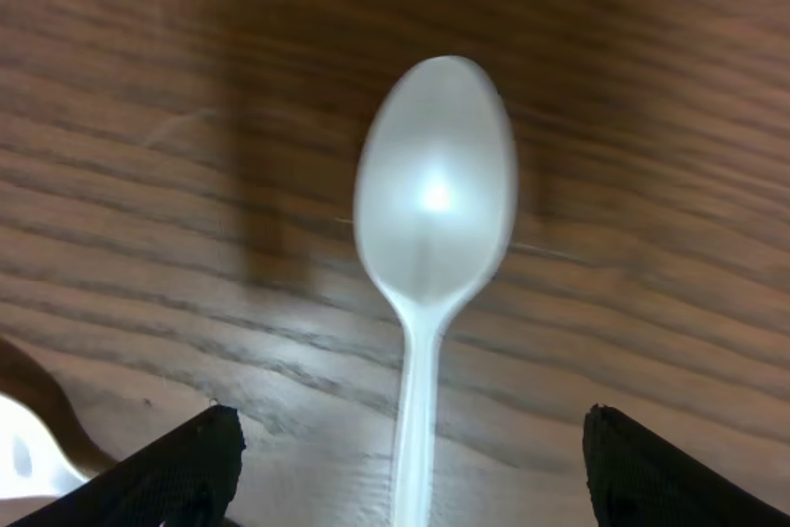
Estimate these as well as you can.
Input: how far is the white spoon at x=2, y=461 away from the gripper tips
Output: roughly 118 millimeters
